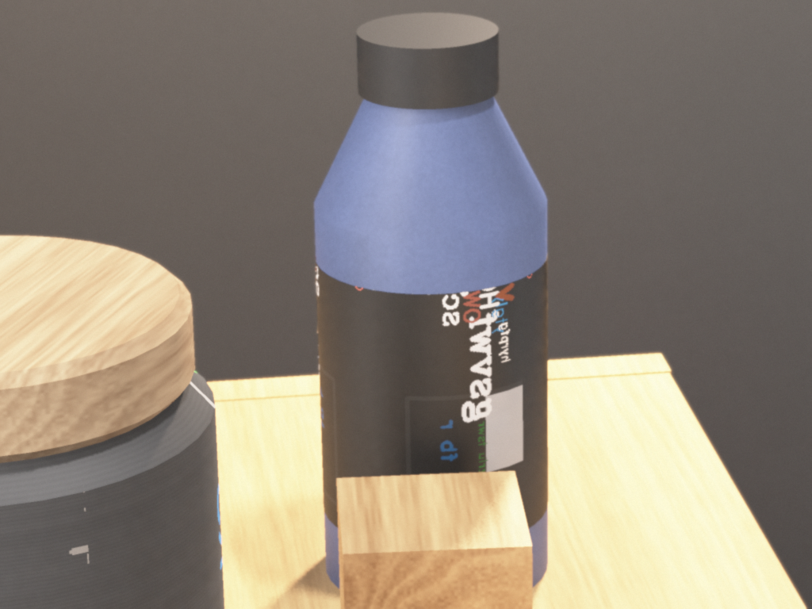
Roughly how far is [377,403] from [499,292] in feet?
0.117

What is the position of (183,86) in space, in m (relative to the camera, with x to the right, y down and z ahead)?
(-0.078, -0.076, 0.993)

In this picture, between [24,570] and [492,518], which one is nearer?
[24,570]

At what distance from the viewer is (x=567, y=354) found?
1.075m

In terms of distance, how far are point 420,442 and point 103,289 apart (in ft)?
0.478

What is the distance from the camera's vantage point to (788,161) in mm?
1078

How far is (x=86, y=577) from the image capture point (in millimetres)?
448

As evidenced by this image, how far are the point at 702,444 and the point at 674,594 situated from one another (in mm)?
85

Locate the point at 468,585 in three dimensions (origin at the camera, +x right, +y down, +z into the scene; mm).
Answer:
(12, 56, 562)

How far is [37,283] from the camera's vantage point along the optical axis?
0.475 m

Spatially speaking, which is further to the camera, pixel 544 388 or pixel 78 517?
pixel 544 388

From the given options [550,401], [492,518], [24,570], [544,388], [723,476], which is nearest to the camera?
[24,570]

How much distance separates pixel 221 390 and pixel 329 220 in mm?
150

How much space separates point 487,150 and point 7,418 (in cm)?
18.2

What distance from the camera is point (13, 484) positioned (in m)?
0.440

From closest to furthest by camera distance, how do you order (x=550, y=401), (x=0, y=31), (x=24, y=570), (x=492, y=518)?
(x=24, y=570), (x=492, y=518), (x=550, y=401), (x=0, y=31)

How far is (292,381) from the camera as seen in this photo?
2.445 ft

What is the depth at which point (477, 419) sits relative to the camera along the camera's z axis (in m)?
0.603

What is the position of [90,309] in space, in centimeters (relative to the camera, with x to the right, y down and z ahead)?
(-5.1, 0.1, 46.2)

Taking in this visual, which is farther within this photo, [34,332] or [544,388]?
[544,388]

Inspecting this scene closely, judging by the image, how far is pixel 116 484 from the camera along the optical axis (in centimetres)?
44.6

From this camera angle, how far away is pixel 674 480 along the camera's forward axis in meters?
0.681

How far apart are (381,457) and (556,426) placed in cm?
11.6
